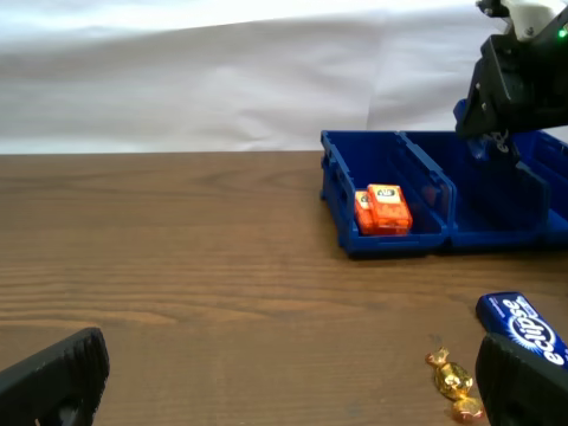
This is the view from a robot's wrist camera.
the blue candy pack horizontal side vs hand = Right.
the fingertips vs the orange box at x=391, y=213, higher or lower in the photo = Lower.
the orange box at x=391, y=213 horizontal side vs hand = Right.
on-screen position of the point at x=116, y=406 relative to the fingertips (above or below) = Below.
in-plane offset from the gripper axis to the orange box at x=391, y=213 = Right by 9 cm; down by 10 cm.
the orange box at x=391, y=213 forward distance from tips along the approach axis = 28 cm.
